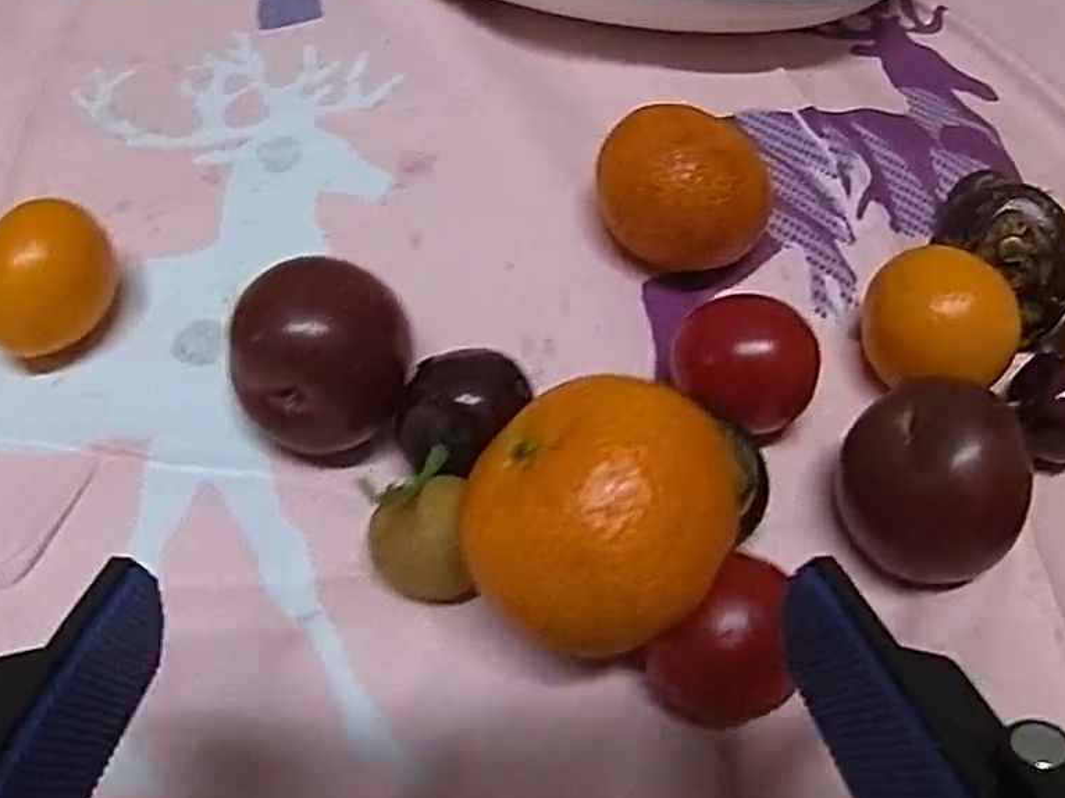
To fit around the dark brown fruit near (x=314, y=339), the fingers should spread 35mm.
